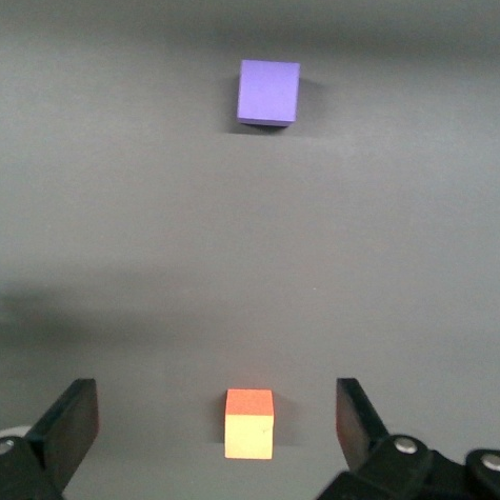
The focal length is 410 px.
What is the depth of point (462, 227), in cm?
50.9
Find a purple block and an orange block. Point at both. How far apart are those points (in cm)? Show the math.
Purple block: at (268, 83), depth ≈ 43.0 cm
Orange block: at (250, 413), depth ≈ 51.0 cm
Difference in the image plane ≈ 38.1 cm
Depth difference = 51.0 − 43.0 = 8.0 cm
Distance = √(difference in the image plane² + depth difference²) = √(38.1² + 8.0²) = 38.9 cm
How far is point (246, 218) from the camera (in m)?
0.52
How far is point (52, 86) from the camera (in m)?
0.49
